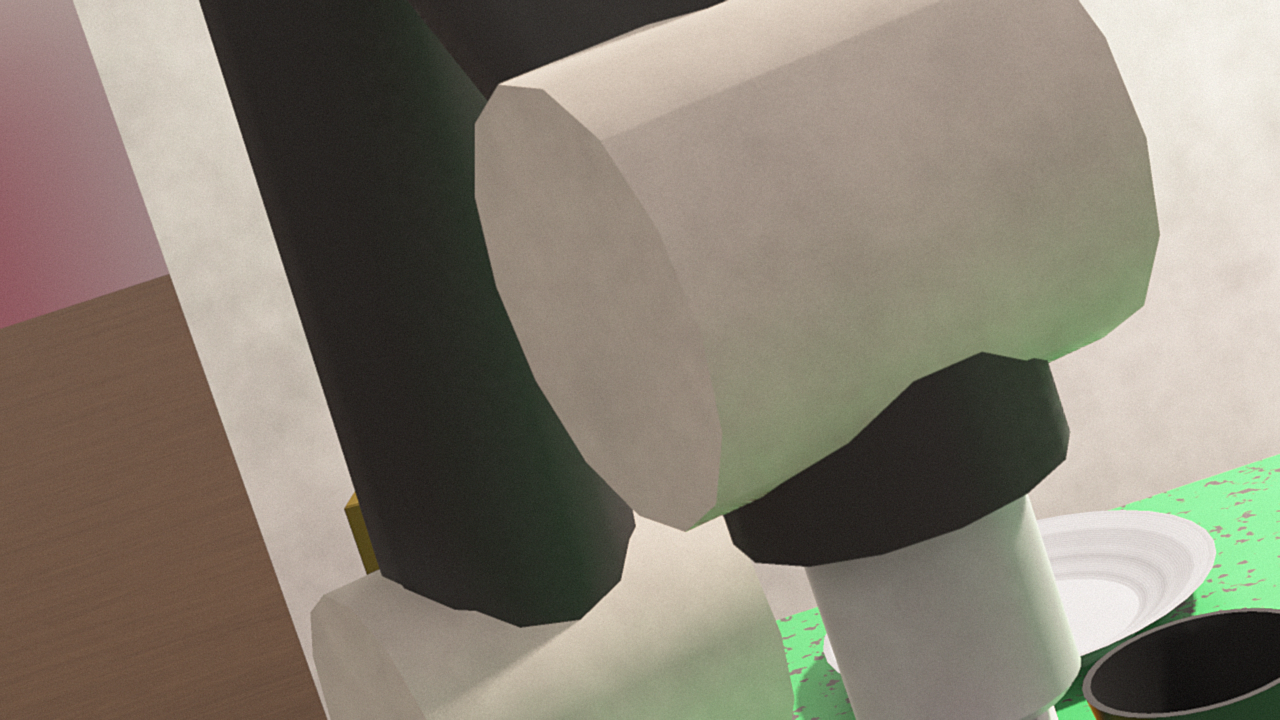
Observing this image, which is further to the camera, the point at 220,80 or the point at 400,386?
the point at 220,80

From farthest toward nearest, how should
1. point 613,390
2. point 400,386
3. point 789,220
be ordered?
point 400,386 → point 613,390 → point 789,220

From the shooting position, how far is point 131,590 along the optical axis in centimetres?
427.1

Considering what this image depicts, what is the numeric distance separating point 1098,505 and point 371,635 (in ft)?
3.329

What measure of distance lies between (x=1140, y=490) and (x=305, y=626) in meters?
0.491

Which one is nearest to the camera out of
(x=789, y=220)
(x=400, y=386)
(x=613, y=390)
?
(x=789, y=220)

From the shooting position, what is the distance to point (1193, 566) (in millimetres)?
1536

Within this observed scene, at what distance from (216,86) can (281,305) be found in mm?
129

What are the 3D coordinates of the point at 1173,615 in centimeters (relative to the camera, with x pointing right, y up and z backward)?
(23.7, -11.3, -153.4)

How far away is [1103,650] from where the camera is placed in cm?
150.0

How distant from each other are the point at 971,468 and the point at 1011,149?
0.073m

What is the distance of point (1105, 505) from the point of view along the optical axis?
79.36 inches

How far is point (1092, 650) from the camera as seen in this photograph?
1470 millimetres

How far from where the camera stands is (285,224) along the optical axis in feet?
3.407

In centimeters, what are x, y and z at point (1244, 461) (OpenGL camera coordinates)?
(35.3, -5.9, -201.9)

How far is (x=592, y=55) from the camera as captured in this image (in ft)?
2.534

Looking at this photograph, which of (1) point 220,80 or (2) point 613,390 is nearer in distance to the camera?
(2) point 613,390

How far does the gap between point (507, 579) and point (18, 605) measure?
11.115ft

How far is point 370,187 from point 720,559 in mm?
170

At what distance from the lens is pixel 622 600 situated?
3.527ft

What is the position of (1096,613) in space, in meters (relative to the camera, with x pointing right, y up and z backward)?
(0.205, -0.114, -1.552)

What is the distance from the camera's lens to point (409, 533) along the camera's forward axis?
106.4cm
